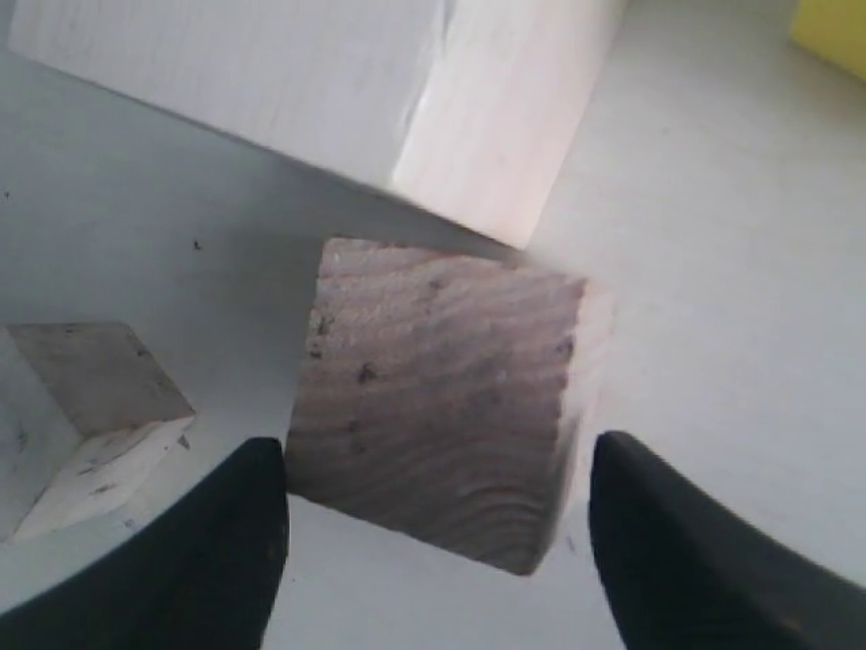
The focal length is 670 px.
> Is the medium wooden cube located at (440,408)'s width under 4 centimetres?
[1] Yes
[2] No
2
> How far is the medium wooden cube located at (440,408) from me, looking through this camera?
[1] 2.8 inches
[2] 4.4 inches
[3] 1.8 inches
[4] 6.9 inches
2
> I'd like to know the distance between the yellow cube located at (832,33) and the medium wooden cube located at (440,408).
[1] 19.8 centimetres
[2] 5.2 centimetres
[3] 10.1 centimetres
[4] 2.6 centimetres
3
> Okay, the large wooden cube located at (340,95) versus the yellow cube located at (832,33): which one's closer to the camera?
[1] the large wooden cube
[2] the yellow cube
1
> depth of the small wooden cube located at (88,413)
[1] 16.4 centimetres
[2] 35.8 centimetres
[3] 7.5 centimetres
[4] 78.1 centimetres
1
